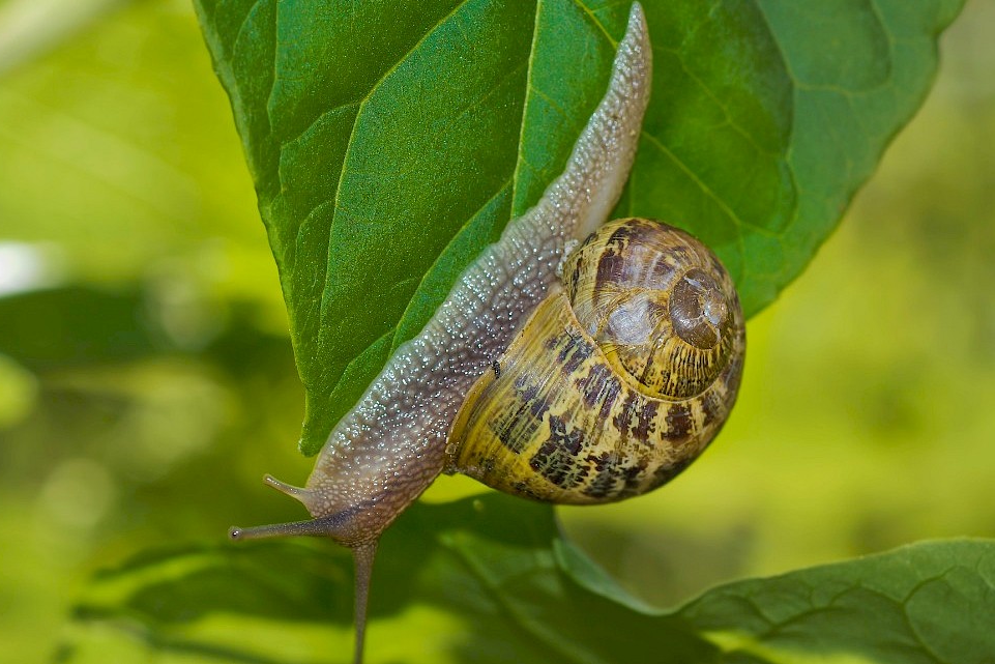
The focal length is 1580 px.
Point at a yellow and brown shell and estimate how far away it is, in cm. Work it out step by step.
Position in the image: (609, 372)
Edges: (497, 488), (717, 259)
Apparent span = sqrt((717 - 497)^2 + (488 - 259)^2) = 318 px
Real span: about 3.0 cm
Depth = focal length * real span / apparent span = 1580 * 3.0 / 318 = 14.9 cm
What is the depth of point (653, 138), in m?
0.142
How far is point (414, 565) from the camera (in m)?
0.156
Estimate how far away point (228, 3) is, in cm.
12.0
